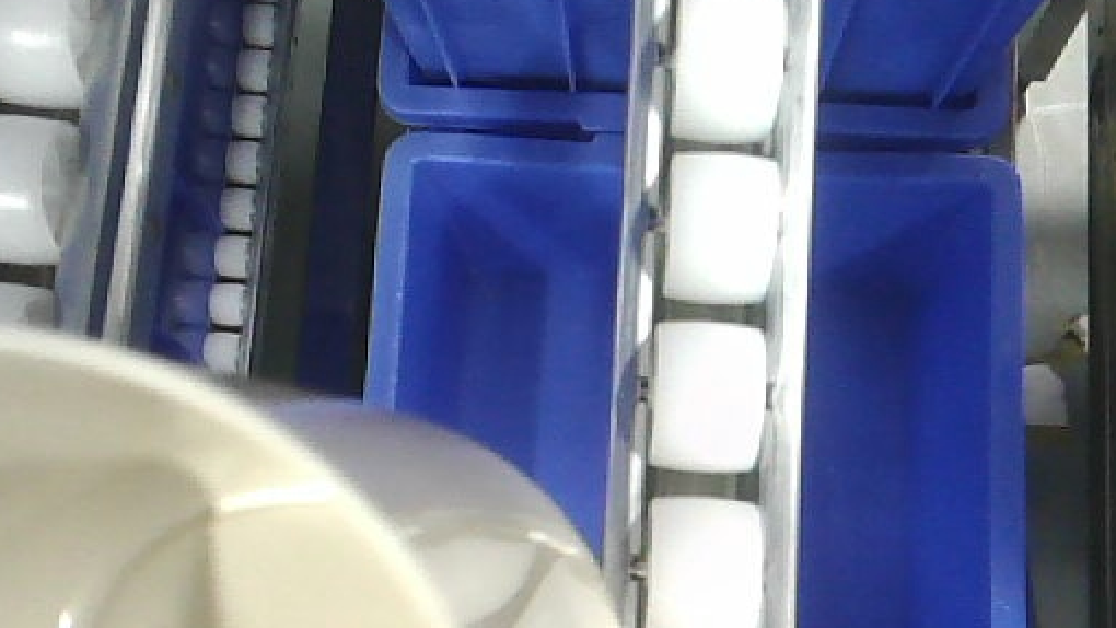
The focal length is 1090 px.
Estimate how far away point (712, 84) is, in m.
0.223
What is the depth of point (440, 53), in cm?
56.9
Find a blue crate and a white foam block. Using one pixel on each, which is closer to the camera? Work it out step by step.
Blue crate: at (497, 272), depth ≈ 72.1 cm
White foam block: at (725, 195), depth ≈ 22.2 cm
Comparison: 22.2 < 72.1
Closer to the camera: white foam block
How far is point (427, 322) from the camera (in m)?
0.649
